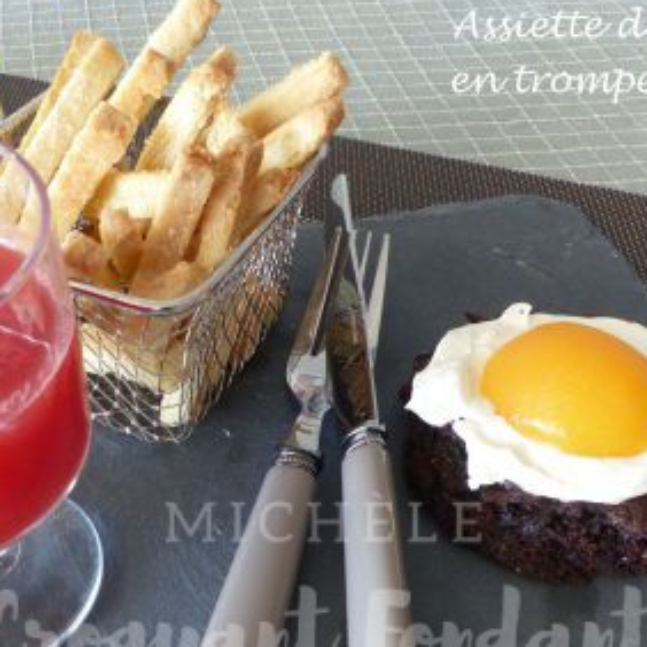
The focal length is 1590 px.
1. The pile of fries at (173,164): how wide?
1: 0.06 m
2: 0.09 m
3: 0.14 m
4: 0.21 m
2
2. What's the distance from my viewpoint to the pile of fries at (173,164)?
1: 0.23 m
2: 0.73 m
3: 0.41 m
3
